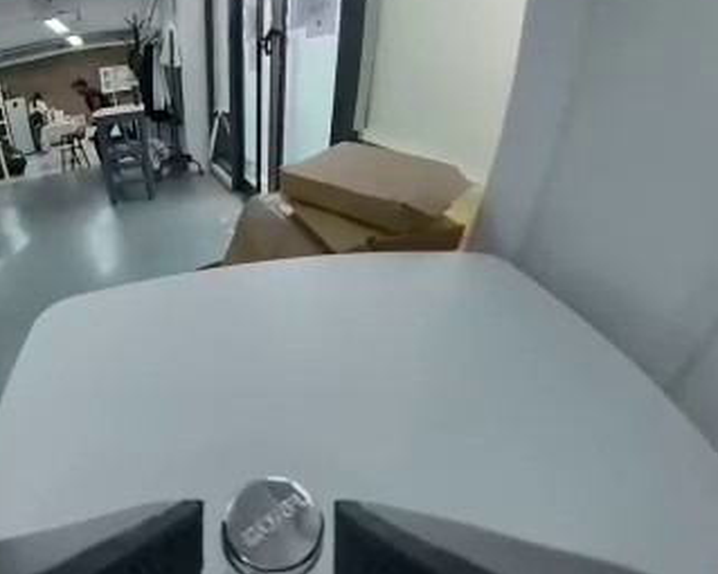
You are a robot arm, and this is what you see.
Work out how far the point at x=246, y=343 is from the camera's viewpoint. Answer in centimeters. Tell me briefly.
The point at x=246, y=343 sits 26.5 cm from the camera.
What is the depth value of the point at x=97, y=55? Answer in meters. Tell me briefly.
The point at x=97, y=55 appears at a camera distance of 3.616 m.
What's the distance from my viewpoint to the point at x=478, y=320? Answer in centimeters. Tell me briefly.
The point at x=478, y=320 is at a depth of 36.0 cm.
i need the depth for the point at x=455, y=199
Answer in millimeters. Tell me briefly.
The point at x=455, y=199 is at a depth of 534 mm.
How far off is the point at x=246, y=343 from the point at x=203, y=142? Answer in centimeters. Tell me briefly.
A string stretched from the point at x=203, y=142 to the point at x=246, y=343 would measure 380.2 cm.
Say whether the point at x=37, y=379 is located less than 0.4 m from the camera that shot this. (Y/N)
Y
